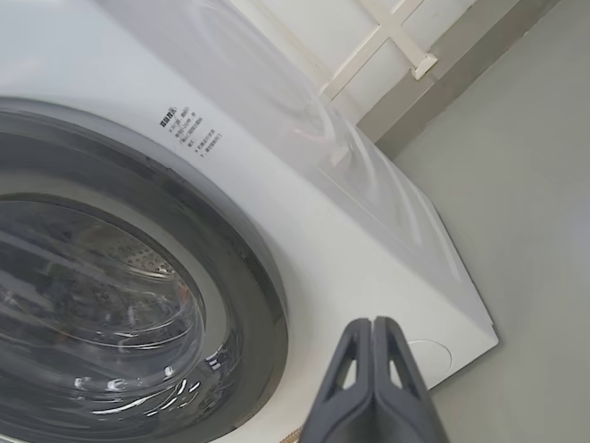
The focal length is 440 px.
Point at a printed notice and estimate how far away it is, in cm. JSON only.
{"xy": [182, 121], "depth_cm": 36.5}
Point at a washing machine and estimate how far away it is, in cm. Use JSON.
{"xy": [103, 226], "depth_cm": 42.4}
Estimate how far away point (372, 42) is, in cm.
105.6
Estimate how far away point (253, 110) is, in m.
0.416
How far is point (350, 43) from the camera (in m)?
1.082
